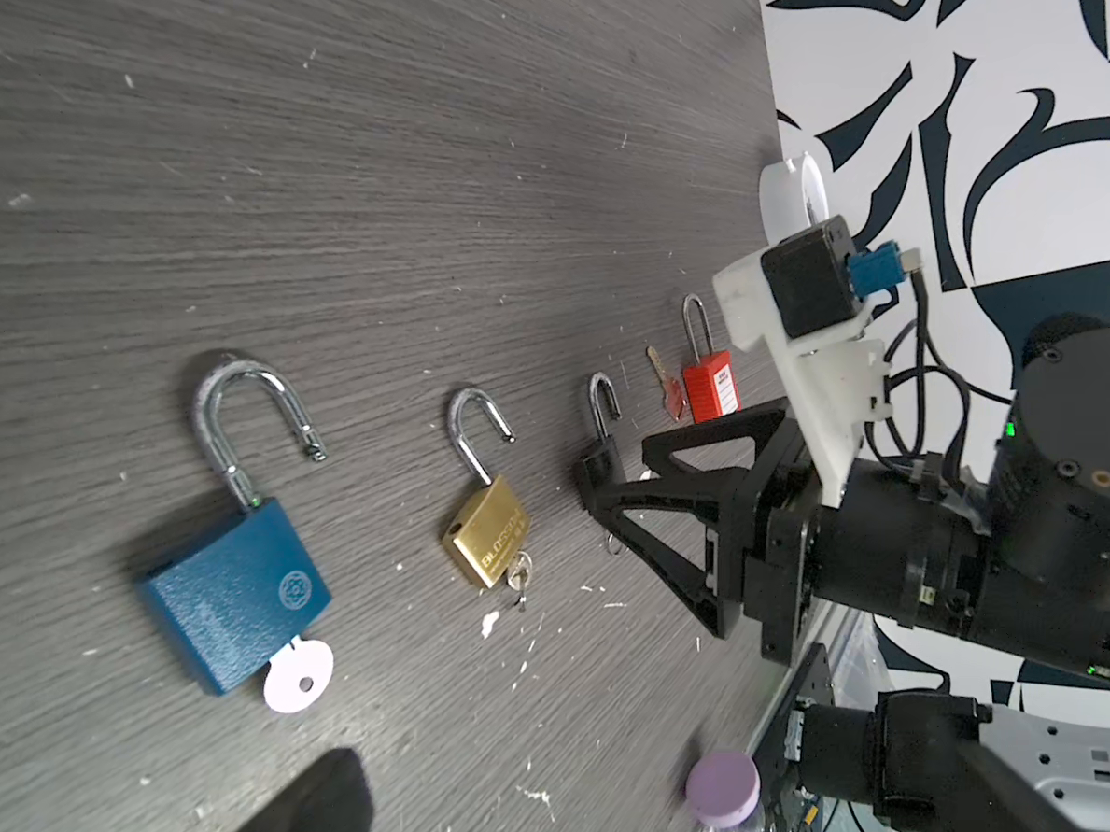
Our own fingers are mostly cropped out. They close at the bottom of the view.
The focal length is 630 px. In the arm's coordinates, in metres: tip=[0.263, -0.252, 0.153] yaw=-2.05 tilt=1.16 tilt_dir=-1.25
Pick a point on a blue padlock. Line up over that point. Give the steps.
Blue padlock: pixel (238, 596)
Going straight down, the gripper lands at: (193, 712)
Error right in the picture ≈ 0.000 m
Error up in the picture ≈ 0.028 m
Picture right, in the arm's axes = (cos(yaw), sin(yaw)) = (cos(-2.05), sin(-2.05)) = (-0.461, -0.887)
Picture up, in the arm's axes = (-sin(yaw), cos(yaw)) = (0.887, -0.461)
Move = error right × picture right + error up × picture up = 0.000 × (-0.461, -0.887) + 0.028 × (0.887, -0.461) = (0.025, -0.013) m
Goal = tip + move = (0.263, -0.252) + (0.025, -0.013) = (0.288, -0.265) m
Distance to move = √(0.025² + (-0.013)²) = 0.028 m
Lined up already (within 0.02 m)? 0.028 ≥ 0.02, so no
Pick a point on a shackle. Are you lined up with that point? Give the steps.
Shackle: pixel (238, 366)
Going straight down, the gripper lands at: (193, 712)
Error right in the picture ≈ -0.006 m (measured in the arm's xy plane; from this camera angle, the point appears right of the landing spot)
Error up in the picture ≈ 0.087 m
Picture right, in the arm's axes = (cos(yaw), sin(yaw)) = (cos(-2.05), sin(-2.05)) = (-0.461, -0.887)
Picture up, in the arm's axes = (-sin(yaw), cos(yaw)) = (0.887, -0.461)
Move = error right × picture right + error up × picture up = -0.006 × (-0.461, -0.887) + 0.087 × (0.887, -0.461) = (0.080, -0.035) m
Goal = tip + move = (0.263, -0.252) + (0.080, -0.035) = (0.343, -0.287) m
Distance to move = √(0.080² + (-0.035)²) = 0.087 m
Lined up (within 0.02 m)? 0.087 ≥ 0.02, so no
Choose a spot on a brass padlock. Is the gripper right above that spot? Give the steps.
Brass padlock: pixel (487, 533)
Going straight down, the gripper lands at: (193, 712)
Error right in the picture ≈ 0.091 m
Error up in the picture ≈ 0.051 m
Picture right, in the arm's axes = (cos(yaw), sin(yaw)) = (cos(-2.05), sin(-2.05)) = (-0.461, -0.887)
Picture up, in the arm's axes = (-sin(yaw), cos(yaw)) = (0.887, -0.461)
Move = error right × picture right + error up × picture up = 0.091 × (-0.461, -0.887) + 0.051 × (0.887, -0.461) = (0.003, -0.104) m
Goal = tip + move = (0.263, -0.252) + (0.003, -0.104) = (0.266, -0.356) m
Distance to move = √(0.003² + (-0.104)²) = 0.104 m
Lined up (within 0.02 m)? 0.104 ≥ 0.02, so no
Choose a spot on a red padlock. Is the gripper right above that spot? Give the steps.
Red padlock: pixel (711, 389)
Going straight down, the gripper lands at: (193, 712)
Error right in the picture ≈ 0.270 m
Error up in the picture ≈ 0.151 m
Picture right, in the arm's axes = (cos(yaw), sin(yaw)) = (cos(-2.05), sin(-2.05)) = (-0.461, -0.887)
Picture up, in the arm's axes = (-sin(yaw), cos(yaw)) = (0.887, -0.461)
Move = error right × picture right + error up × picture up = 0.270 × (-0.461, -0.887) + 0.151 × (0.887, -0.461) = (0.009, -0.309) m
Goal = tip + move = (0.263, -0.252) + (0.009, -0.309) = (0.272, -0.561) m
Distance to move = √(0.009² + (-0.309)²) = 0.309 m
Lined up (within 0.02 m)? 0.309 ≥ 0.02, so no
